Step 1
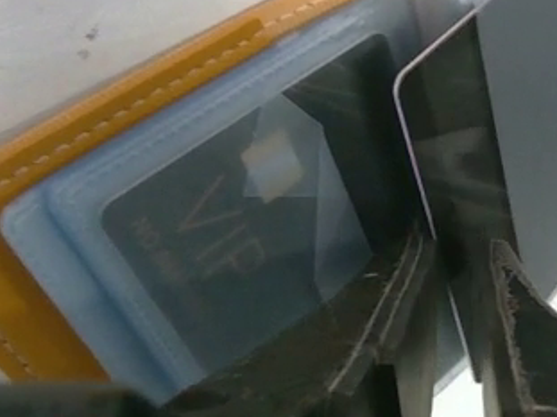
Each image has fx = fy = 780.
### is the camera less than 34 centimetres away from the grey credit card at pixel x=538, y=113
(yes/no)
Yes.

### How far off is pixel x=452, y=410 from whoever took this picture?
Around 19.7 centimetres.

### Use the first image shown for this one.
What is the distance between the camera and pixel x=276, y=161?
Around 13.2 centimetres.

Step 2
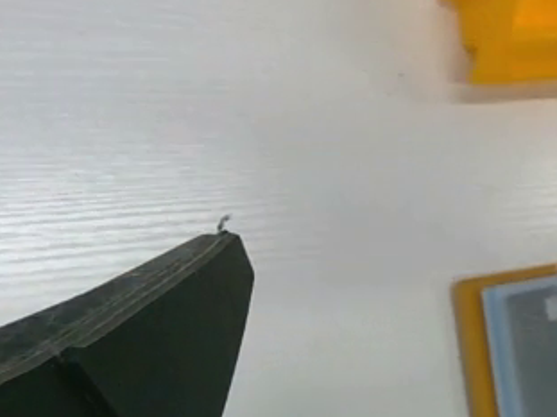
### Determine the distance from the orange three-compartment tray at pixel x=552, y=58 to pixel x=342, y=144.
Around 10.7 centimetres.

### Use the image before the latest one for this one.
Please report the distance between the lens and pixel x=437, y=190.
Around 14.5 centimetres.

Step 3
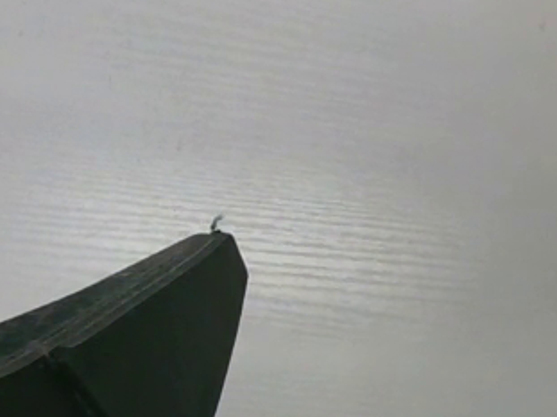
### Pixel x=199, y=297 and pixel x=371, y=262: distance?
Around 19.6 centimetres.

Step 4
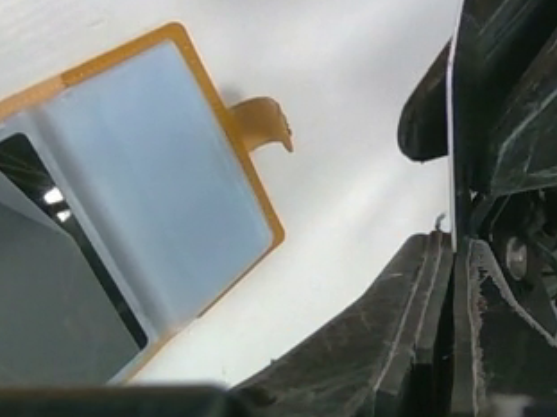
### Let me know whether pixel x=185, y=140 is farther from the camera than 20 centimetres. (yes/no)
Yes.

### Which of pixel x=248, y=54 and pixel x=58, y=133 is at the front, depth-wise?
Pixel x=58, y=133.

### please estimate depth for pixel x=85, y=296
Around 28.2 centimetres.

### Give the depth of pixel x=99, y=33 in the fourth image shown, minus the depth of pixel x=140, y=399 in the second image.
18.8 centimetres.

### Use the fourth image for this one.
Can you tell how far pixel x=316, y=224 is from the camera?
Around 37.6 centimetres.

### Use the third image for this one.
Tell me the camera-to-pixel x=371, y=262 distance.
Around 32.4 centimetres.

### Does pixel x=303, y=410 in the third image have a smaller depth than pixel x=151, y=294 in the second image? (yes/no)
No.

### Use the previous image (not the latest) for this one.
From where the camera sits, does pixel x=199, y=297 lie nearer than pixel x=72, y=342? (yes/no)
No.

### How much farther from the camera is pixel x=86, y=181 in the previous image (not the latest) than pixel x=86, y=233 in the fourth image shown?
4.3 centimetres.

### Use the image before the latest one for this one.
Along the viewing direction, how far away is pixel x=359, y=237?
Around 32.6 centimetres.

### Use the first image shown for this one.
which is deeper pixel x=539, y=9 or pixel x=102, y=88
Pixel x=539, y=9.

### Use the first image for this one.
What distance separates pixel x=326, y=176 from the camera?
Around 13.8 centimetres.

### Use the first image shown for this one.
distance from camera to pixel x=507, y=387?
Around 7.5 centimetres.

